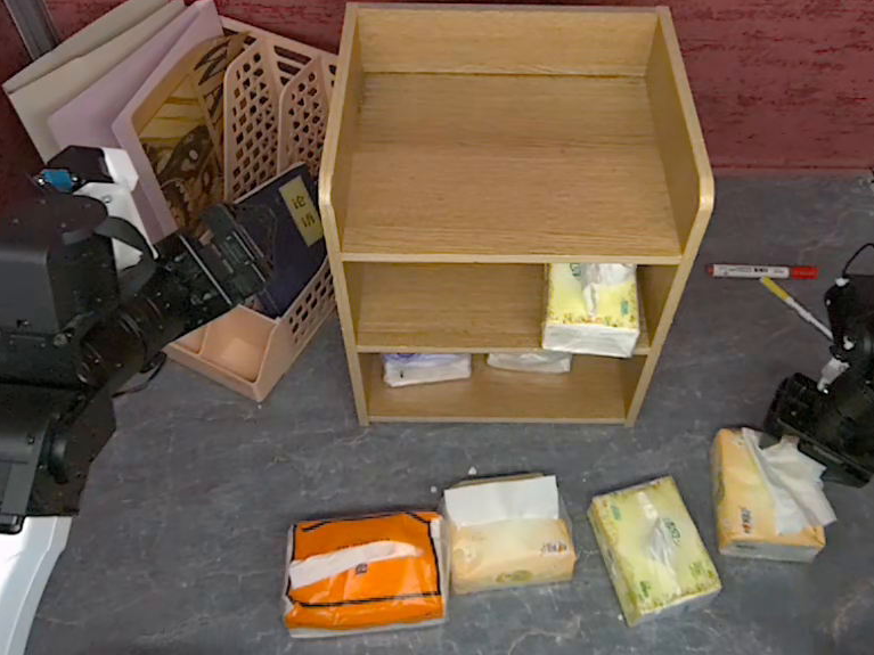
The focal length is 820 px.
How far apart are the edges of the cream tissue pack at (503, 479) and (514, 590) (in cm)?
11.0
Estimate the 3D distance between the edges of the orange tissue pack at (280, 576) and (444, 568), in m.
0.16
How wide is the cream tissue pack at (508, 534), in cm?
12.8
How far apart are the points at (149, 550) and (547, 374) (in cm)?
47.9
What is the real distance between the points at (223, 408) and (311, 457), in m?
0.13
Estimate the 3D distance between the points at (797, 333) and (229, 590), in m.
0.75
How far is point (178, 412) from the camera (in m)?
0.98
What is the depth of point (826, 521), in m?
0.84
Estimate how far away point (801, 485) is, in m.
0.86
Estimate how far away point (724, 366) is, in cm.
103.6
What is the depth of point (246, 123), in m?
1.03
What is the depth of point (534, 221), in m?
0.75
